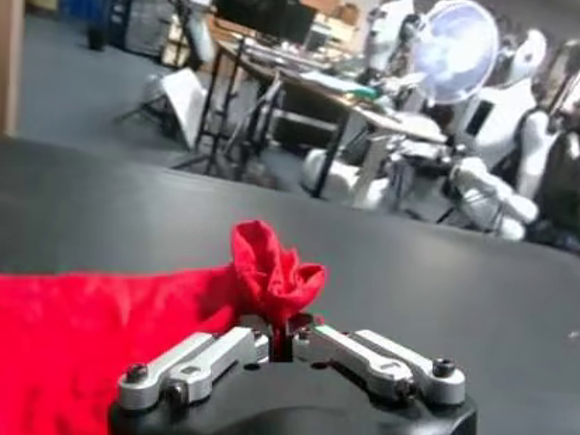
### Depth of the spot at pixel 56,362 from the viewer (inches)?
10.7 inches

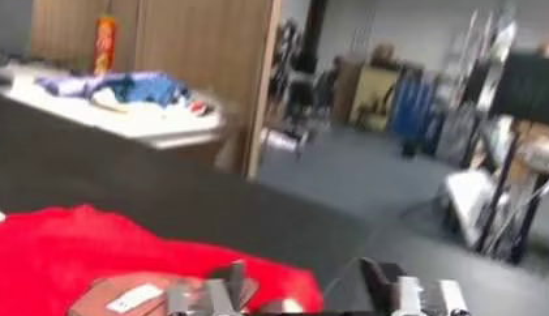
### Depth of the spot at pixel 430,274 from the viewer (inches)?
12.8 inches

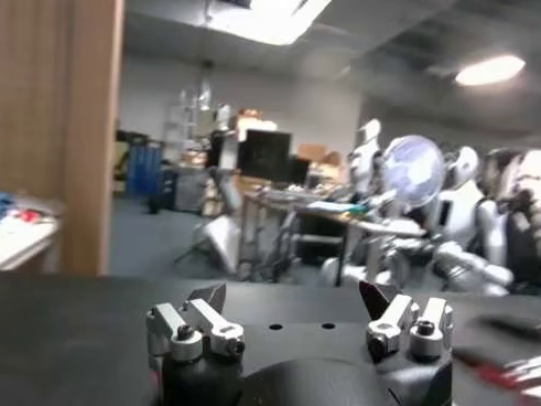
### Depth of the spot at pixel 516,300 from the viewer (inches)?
31.2 inches

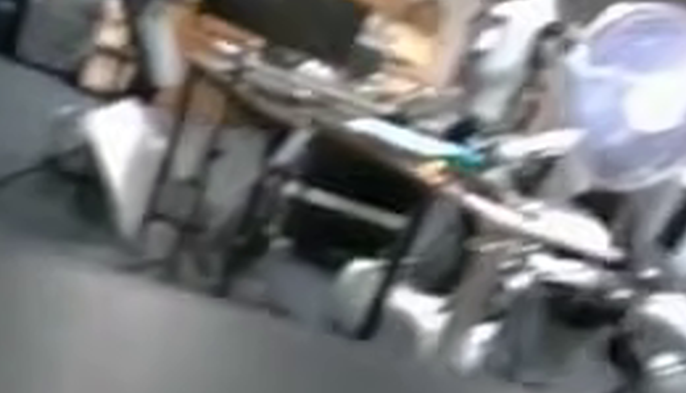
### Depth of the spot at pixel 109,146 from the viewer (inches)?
129.2 inches

